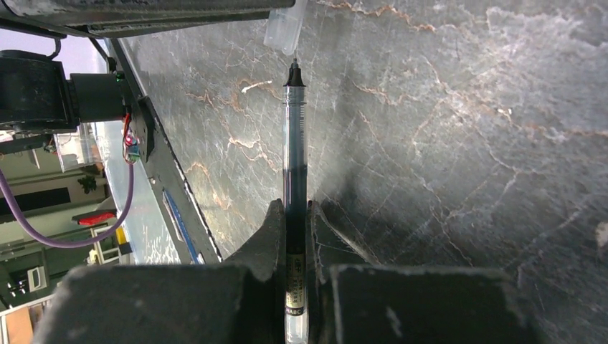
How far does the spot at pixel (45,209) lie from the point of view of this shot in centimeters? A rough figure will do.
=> 525
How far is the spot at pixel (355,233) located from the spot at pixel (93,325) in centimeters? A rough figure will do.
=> 11
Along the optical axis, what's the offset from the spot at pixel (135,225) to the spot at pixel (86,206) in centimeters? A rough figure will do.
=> 508
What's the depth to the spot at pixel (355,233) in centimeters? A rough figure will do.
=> 13
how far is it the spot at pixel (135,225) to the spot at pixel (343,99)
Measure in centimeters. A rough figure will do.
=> 62
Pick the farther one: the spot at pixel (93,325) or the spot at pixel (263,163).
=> spot at pixel (263,163)
